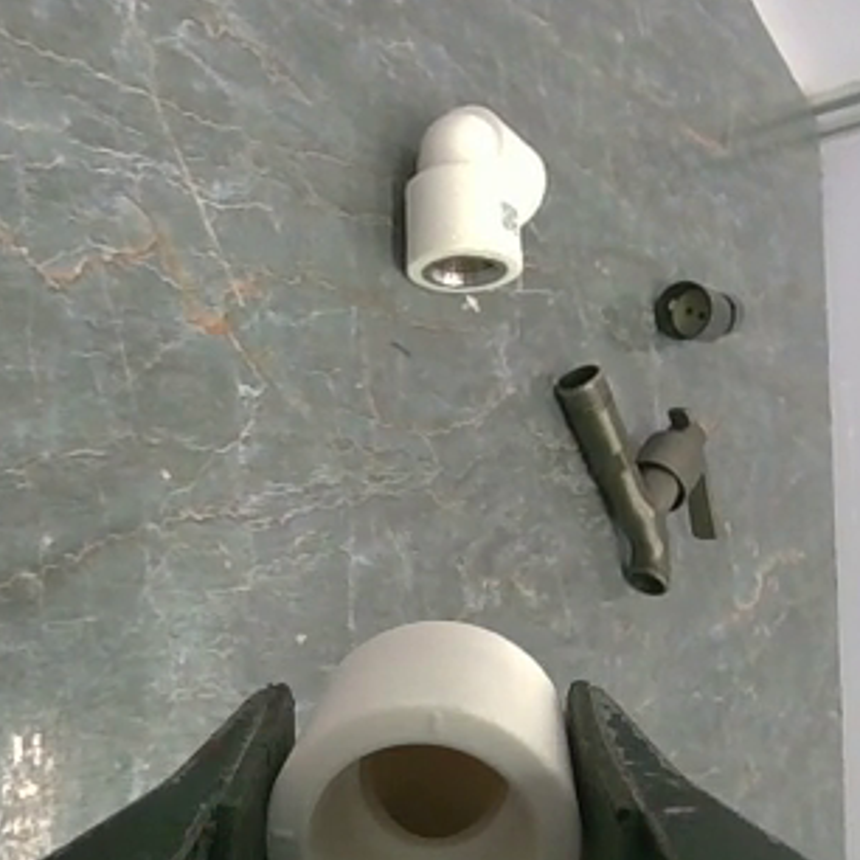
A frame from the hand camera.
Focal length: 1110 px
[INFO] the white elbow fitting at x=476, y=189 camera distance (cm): 34.3
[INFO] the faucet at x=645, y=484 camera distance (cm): 47.5
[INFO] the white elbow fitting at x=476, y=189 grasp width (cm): 4.0
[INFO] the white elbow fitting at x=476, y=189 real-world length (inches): 2.2
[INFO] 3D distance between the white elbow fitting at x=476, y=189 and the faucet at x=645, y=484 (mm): 172
